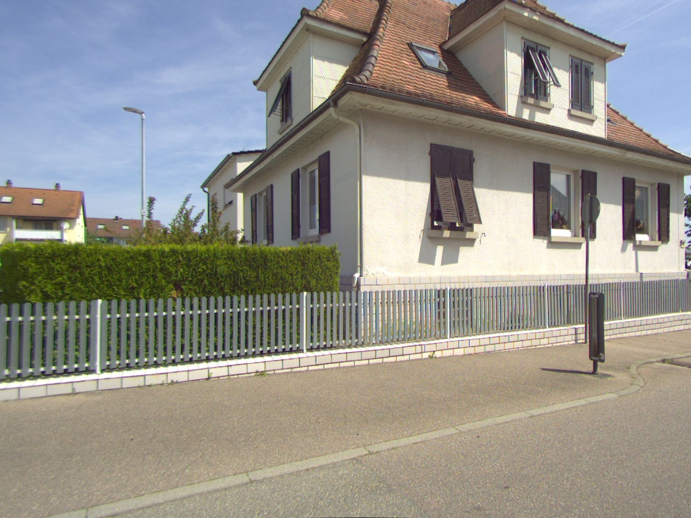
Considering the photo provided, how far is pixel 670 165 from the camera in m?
12.3

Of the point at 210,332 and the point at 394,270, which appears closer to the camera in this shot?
the point at 210,332

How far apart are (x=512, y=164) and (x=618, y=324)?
434 cm

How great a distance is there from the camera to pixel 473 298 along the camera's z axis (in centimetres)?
768

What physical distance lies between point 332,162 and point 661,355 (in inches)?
279

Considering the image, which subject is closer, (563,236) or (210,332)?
(210,332)

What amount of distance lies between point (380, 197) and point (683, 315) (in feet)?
30.3

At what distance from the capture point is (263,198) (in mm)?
12597

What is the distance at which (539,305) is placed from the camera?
8.54 metres

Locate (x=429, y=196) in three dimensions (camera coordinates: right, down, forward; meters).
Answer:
(1.67, -1.20, 8.43)

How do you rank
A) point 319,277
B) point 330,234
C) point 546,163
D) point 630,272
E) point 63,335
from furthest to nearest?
point 630,272 > point 546,163 > point 330,234 > point 319,277 > point 63,335

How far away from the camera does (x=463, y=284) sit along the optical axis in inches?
302

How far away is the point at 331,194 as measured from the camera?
875 cm

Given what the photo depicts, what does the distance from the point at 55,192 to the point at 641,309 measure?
60.1 meters

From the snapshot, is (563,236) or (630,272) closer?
(563,236)

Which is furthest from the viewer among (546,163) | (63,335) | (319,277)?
(546,163)

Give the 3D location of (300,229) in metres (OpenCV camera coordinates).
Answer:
(-1.09, -0.69, 10.53)

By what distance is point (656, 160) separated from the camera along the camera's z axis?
1177 cm

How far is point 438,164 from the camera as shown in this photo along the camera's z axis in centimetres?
850

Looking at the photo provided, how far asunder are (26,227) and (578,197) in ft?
174

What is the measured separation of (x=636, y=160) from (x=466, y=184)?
260 inches

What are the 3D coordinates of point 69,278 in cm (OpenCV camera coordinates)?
(-346, 23, 551)

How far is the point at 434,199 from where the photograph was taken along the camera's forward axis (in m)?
8.31
